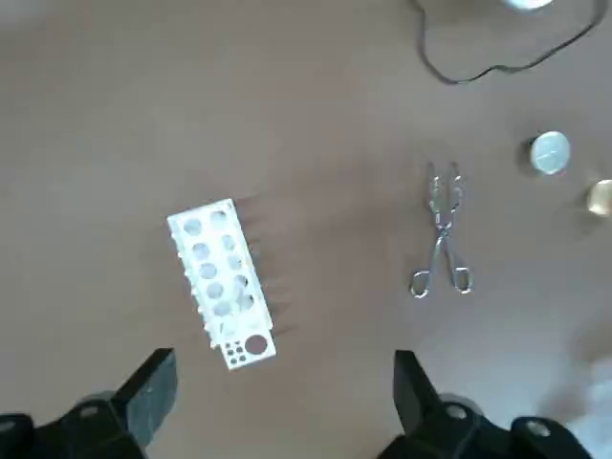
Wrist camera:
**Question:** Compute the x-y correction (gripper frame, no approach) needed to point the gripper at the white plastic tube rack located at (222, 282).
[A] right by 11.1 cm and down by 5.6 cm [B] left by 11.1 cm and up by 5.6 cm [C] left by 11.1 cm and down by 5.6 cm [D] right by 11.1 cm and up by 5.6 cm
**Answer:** [C] left by 11.1 cm and down by 5.6 cm

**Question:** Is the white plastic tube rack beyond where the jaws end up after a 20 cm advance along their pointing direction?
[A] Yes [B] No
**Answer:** [A] Yes

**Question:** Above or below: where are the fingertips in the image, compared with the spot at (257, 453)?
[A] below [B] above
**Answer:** [B] above

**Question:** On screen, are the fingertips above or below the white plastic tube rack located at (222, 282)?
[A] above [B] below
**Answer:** [B] below

